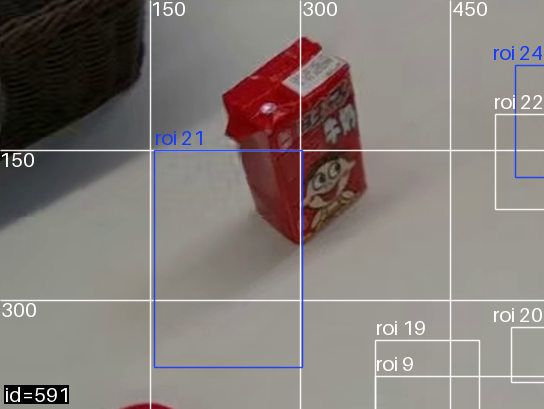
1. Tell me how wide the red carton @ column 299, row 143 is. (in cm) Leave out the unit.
5.5
